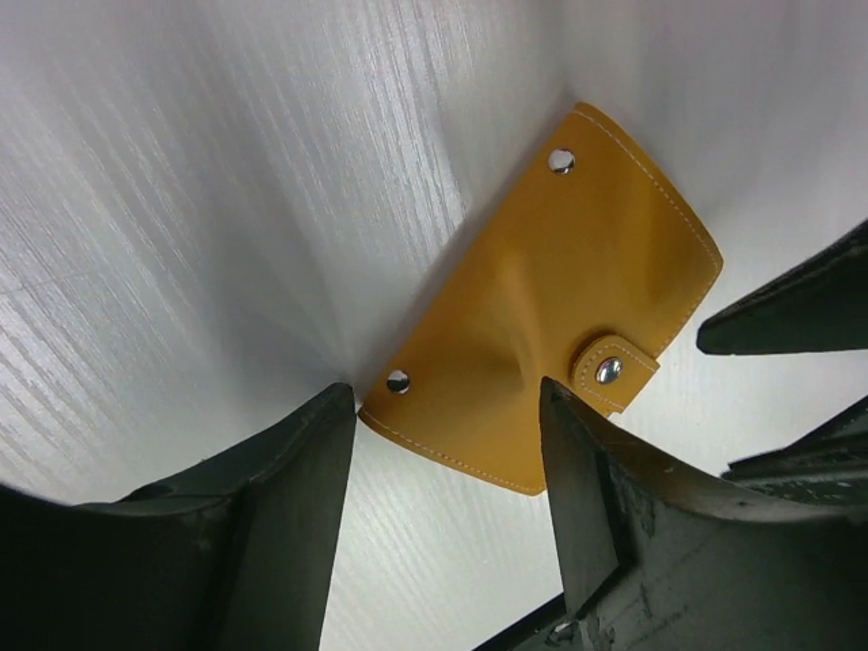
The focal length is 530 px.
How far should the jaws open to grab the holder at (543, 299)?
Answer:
About 10.5 cm.
